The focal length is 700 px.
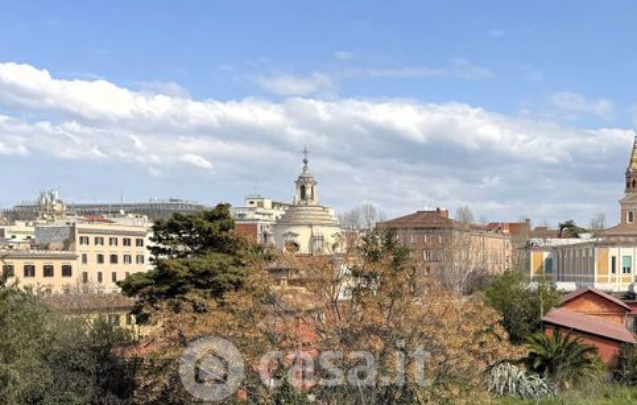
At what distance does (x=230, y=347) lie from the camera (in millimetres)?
13388

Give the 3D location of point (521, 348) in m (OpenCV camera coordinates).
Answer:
(4.09, 2.95, 14.03)

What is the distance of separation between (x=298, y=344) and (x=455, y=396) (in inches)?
119

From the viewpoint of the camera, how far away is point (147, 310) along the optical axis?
62.9ft

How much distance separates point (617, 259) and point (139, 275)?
127 feet

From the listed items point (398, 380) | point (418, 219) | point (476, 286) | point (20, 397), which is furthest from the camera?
point (418, 219)

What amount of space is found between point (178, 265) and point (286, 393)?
8175 mm

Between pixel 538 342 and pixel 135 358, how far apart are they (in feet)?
39.4

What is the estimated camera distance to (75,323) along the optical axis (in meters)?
21.7

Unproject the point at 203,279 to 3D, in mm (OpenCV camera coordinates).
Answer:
(-3340, 2230, 20146)

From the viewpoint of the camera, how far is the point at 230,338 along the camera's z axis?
1347 centimetres

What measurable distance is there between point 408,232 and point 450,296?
46284 mm

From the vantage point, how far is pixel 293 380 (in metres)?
12.4

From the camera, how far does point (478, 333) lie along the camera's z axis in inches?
547

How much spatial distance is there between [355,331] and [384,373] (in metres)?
0.89

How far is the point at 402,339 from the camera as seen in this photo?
12410mm

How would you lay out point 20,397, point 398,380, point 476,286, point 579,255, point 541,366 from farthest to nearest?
point 579,255, point 476,286, point 541,366, point 20,397, point 398,380

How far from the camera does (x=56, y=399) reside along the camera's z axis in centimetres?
1909

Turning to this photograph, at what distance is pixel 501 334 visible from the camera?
13.4 meters

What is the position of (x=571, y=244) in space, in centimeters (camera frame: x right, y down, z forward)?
(2049, 343, 5665)

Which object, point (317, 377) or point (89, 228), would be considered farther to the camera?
point (89, 228)

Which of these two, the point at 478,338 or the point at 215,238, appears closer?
the point at 478,338
